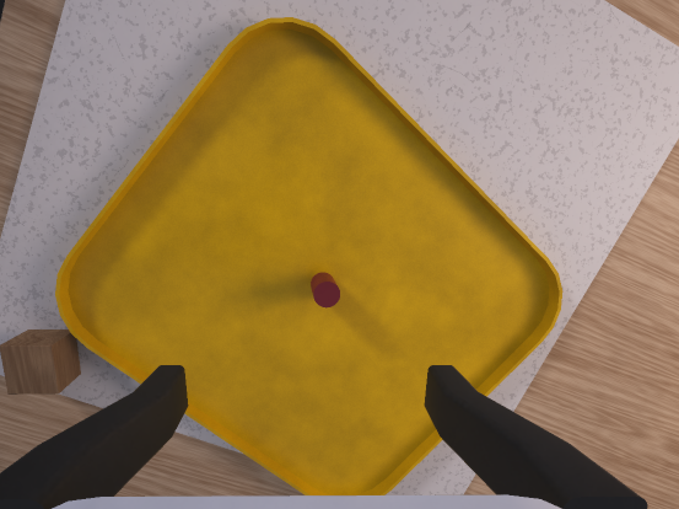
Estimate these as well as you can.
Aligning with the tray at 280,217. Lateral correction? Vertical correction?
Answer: left: 1.8 cm; up: 4.5 cm
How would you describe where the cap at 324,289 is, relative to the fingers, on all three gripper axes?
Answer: right: 1.2 cm; up: 0.1 cm; forward: 11.3 cm
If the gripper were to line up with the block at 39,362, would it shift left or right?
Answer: left
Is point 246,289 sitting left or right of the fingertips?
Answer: left
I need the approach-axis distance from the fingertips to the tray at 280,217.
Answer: 14.2 cm
